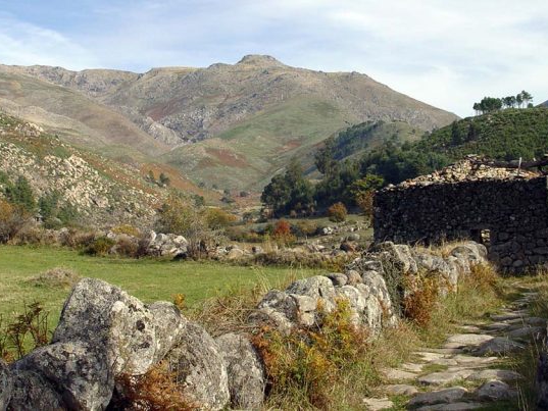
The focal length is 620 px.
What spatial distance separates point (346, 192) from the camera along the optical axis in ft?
179

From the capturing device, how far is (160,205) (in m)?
66.3

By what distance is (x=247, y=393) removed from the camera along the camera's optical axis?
201 inches

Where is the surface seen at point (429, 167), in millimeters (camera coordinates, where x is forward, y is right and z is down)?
(48406, 12345, -3006)

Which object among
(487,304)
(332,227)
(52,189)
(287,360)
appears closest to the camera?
(287,360)

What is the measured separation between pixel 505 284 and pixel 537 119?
43265mm

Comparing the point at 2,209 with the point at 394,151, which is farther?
the point at 394,151

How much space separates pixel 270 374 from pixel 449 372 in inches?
107

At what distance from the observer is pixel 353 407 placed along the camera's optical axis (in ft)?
19.3

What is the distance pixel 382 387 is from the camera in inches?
264

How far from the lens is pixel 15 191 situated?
4828 cm

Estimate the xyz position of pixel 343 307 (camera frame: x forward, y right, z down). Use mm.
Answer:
(6806, 770, 1132)

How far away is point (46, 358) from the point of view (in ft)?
12.2

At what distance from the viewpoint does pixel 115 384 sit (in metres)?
3.96

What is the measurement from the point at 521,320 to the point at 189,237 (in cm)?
1678

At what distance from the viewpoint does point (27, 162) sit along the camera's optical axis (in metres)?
59.0

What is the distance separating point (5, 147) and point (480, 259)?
5311 centimetres

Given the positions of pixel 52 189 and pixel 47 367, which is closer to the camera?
pixel 47 367

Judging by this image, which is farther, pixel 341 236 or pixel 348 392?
pixel 341 236

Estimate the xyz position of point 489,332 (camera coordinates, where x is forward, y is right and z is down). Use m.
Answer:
(9.74, 3.47, 2.06)

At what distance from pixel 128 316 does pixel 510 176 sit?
17.0 metres

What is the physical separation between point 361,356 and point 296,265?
1347 cm

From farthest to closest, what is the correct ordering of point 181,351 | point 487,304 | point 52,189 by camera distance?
point 52,189 → point 487,304 → point 181,351
